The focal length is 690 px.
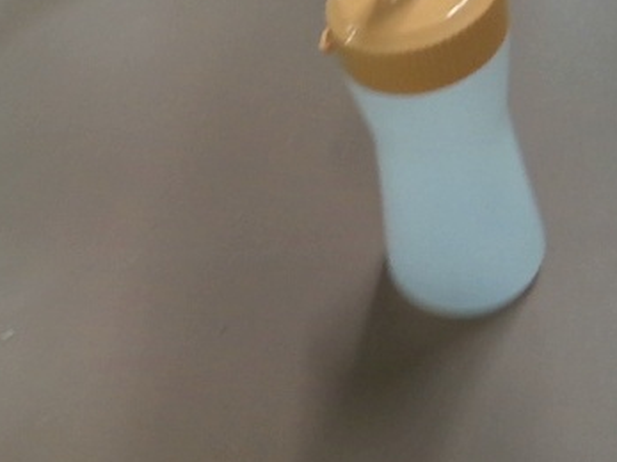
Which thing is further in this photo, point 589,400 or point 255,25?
point 255,25

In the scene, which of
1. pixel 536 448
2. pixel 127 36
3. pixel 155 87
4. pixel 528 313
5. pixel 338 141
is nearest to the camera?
pixel 536 448

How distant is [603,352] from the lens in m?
0.30

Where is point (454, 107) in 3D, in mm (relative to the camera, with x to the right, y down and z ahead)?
(45, -39, 226)

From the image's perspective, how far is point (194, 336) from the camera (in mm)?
355

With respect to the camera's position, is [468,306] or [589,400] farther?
[468,306]

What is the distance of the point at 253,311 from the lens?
0.35 metres

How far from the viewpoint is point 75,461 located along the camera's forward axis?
329 millimetres

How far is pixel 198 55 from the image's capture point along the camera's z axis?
0.50 metres

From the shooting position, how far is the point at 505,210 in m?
0.28

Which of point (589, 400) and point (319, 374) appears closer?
point (589, 400)

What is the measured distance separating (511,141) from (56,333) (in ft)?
0.87

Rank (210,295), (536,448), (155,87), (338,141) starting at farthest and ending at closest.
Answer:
1. (155,87)
2. (338,141)
3. (210,295)
4. (536,448)

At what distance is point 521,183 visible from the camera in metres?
0.29

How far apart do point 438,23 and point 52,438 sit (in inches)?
10.80

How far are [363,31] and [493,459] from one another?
0.17 meters

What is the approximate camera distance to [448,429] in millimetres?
293

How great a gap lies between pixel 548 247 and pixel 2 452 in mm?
293

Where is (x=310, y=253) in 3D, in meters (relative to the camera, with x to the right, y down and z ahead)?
(0.000, 0.012, 0.365)

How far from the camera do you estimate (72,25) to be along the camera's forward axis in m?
0.58

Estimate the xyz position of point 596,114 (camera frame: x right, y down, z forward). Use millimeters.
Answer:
(143, -58, 368)

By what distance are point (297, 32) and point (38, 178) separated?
20.7 centimetres

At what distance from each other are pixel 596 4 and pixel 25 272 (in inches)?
14.62
